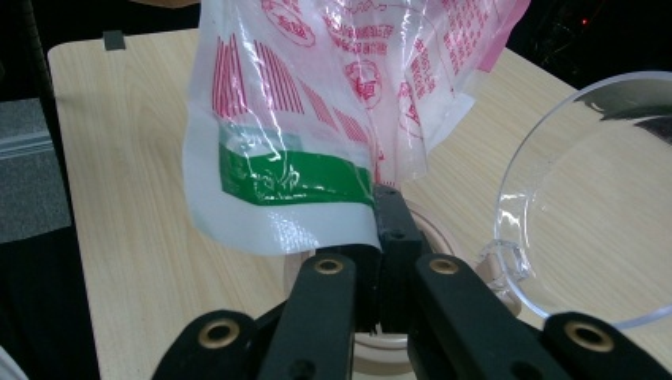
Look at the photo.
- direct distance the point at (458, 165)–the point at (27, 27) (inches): 15.8
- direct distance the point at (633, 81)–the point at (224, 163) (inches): 4.8
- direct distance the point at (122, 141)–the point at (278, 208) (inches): 10.8
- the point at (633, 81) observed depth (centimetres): 10.3
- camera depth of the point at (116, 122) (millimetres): 314
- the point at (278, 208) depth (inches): 3.5
